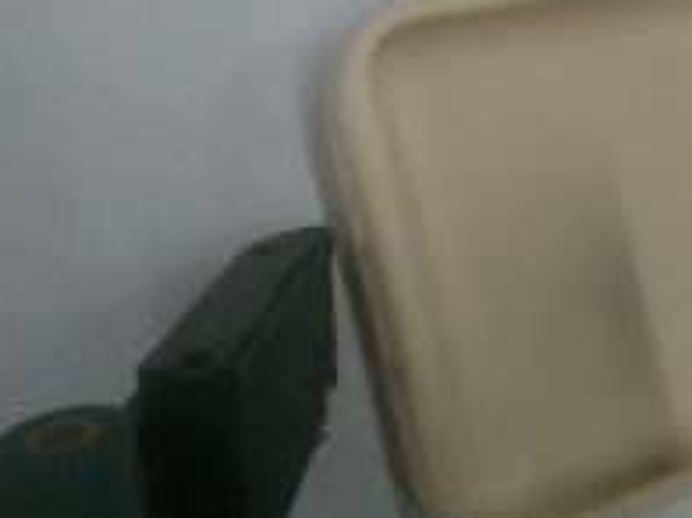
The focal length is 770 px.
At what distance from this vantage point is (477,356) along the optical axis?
121mm

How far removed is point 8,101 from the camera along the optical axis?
108 mm

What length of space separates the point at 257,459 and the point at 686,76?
0.100 meters

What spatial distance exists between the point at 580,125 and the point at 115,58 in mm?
70

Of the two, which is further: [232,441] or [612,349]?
[612,349]

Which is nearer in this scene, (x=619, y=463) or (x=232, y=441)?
(x=232, y=441)

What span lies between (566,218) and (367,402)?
4.3 cm

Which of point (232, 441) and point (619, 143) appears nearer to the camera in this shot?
point (232, 441)

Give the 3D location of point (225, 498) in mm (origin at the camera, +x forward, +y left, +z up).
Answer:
(69, 10, -20)

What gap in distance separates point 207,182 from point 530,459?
6.6cm

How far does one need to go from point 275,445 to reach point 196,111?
5.5cm

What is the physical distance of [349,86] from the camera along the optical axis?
0.110m

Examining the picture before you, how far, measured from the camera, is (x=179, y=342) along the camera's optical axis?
0.234ft

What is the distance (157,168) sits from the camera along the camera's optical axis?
0.367 feet

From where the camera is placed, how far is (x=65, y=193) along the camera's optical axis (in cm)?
11.0

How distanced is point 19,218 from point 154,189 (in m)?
0.017

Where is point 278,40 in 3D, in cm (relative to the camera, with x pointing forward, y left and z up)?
(11.4, 0.9, 3.2)

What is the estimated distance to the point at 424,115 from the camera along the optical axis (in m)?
0.118

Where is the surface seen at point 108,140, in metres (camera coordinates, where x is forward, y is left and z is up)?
(0.111, 0.031, 0.016)

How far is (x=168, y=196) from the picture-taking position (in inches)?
4.42

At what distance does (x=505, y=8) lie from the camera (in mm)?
119
